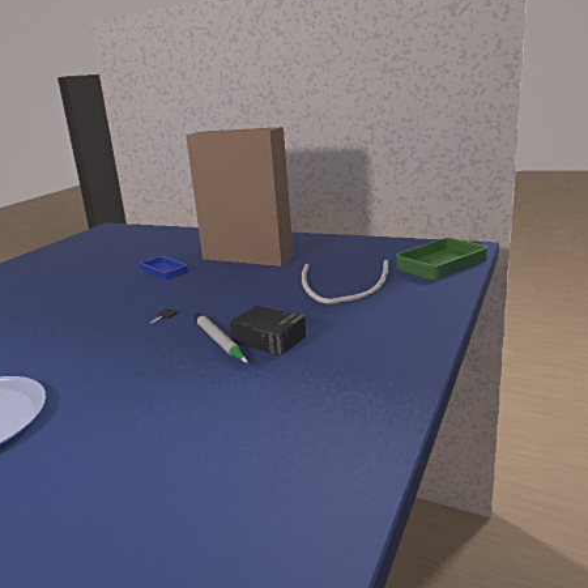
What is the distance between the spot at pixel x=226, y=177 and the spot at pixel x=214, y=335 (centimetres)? 32.5
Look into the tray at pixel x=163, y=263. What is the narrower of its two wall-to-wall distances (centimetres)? 4.0
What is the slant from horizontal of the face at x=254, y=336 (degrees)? 90
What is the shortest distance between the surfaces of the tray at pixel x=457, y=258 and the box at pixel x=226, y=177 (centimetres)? 17.7
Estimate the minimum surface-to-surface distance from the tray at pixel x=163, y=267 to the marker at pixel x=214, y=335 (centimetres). 18.4
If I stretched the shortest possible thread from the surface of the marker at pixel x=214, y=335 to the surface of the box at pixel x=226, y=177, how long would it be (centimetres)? 21.5
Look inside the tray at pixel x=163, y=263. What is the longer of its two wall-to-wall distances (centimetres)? 8.1
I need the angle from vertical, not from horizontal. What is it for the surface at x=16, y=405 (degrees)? 90
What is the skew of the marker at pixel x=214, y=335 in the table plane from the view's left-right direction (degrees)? 59
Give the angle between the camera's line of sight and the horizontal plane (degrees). 22
